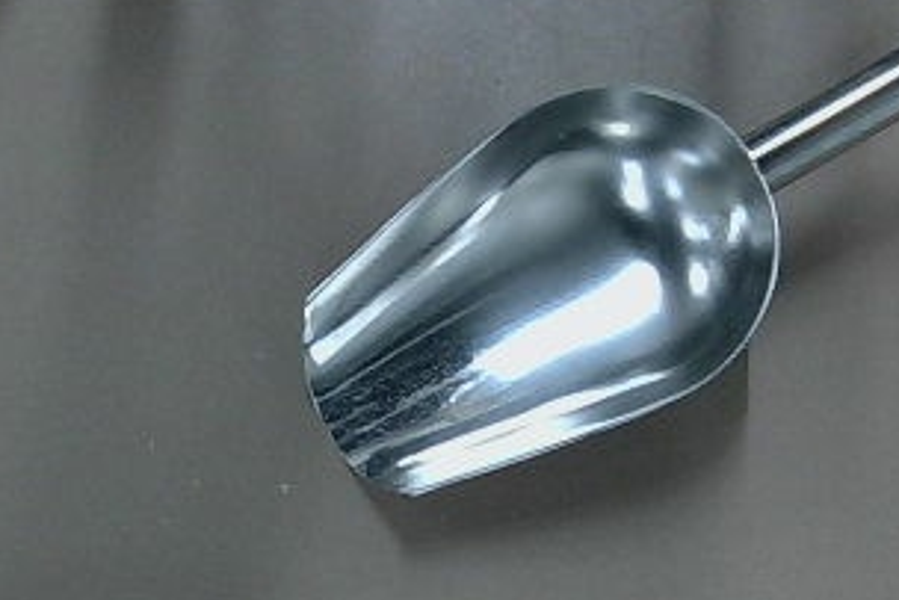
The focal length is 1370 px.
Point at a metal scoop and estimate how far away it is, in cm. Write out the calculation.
Pixel: (581, 270)
Edges: (621, 86), (747, 337)
Apparent span = √((747 − 621)² + (337 − 86)²) = 281 px
Physical span ≈ 8.3 cm
Depth = focal length × physical span / apparent span = 1370 × 8.3 / 281 = 40.5 cm
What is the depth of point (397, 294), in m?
0.410
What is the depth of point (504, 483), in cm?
42.5
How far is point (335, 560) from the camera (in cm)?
42.1
